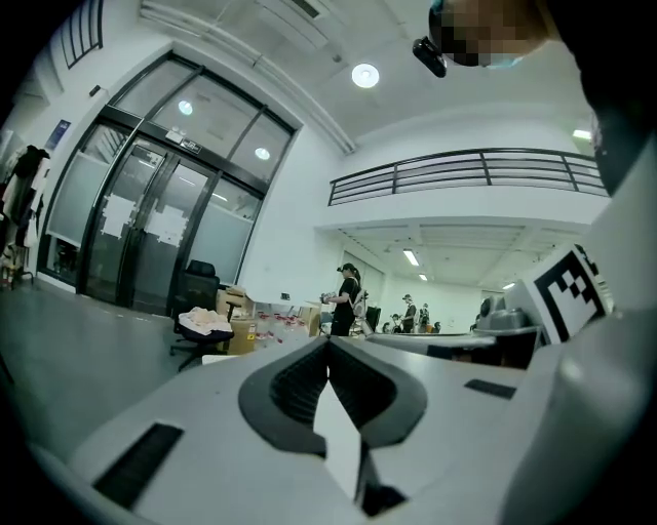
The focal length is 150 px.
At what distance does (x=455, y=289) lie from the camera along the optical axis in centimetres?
472.3

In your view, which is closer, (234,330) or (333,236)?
(234,330)

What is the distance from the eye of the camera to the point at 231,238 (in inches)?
96.17

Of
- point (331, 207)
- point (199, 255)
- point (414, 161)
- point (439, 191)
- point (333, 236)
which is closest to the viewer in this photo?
point (439, 191)

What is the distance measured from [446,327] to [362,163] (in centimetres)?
596.6

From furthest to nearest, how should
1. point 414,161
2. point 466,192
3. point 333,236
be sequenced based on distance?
point 333,236 → point 414,161 → point 466,192

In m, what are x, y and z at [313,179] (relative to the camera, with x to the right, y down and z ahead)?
(-0.335, -1.856, 3.241)

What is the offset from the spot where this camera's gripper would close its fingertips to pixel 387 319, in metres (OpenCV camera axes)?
(2.415, 2.313, 5.811)

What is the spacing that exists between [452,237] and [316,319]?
3.362m

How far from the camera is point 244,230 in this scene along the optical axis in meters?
2.604

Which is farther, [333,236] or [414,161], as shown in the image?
[333,236]

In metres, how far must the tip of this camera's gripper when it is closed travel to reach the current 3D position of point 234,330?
2.065

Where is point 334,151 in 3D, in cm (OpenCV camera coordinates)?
(15.0, -295.6, 360.4)

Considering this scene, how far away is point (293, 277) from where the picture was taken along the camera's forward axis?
10.053 ft

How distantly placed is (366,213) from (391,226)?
2.417 feet

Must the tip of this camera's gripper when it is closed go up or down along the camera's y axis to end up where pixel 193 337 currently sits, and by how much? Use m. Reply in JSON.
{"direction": "down", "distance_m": 0.589}

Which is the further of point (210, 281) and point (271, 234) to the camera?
point (271, 234)

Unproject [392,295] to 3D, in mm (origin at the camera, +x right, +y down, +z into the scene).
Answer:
(2653, 1404, 6059)

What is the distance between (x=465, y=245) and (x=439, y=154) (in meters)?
1.885

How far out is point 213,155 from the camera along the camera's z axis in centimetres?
191.9

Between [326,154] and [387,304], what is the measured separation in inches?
227.46

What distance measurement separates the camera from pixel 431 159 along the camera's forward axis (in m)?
2.143

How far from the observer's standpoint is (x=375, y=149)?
310.4 cm

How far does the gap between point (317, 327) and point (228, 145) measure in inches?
164.06

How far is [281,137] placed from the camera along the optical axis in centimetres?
291.3

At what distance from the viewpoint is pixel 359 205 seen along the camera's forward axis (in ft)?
8.901

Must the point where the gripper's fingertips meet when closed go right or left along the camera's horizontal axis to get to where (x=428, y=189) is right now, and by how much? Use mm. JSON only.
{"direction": "right", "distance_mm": 1580}
